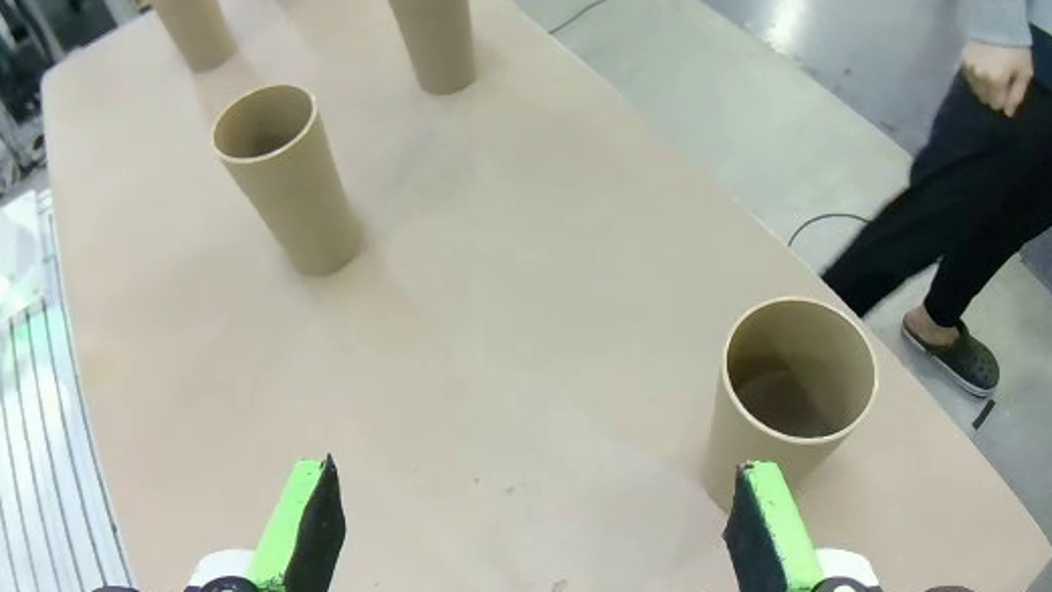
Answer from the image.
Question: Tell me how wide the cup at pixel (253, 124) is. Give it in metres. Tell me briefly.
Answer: Around 0.071 metres across.

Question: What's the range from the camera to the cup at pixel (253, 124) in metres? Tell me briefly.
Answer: About 0.570 metres.

